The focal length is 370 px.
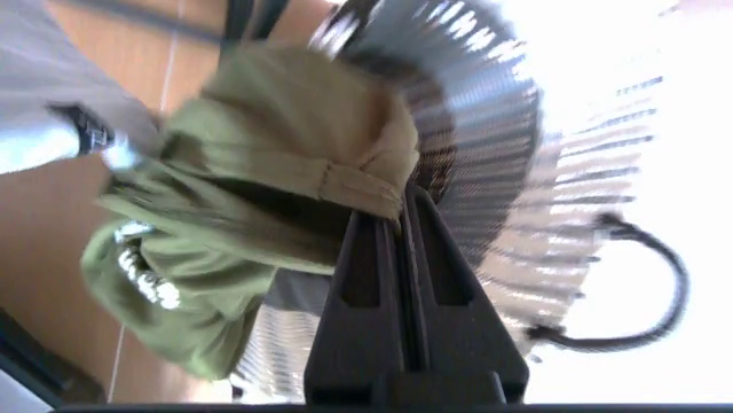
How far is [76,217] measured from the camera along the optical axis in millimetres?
505

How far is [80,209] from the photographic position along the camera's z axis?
50.7cm

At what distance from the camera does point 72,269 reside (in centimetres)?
51.3

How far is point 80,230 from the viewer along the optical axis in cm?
51.3
